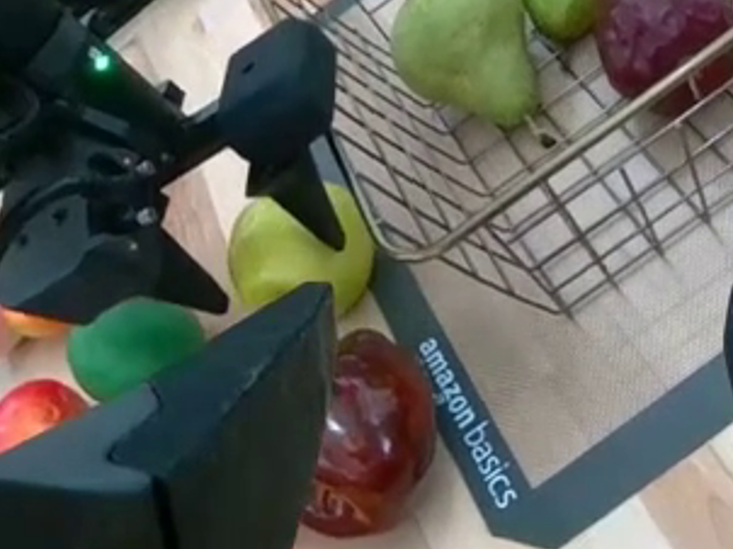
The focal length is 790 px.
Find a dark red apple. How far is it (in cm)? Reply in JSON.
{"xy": [379, 433], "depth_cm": 30.7}
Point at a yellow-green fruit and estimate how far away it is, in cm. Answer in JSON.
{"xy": [282, 258], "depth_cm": 39.2}
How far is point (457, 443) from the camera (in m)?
0.35
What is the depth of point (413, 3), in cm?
42.7
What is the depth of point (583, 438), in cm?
33.0
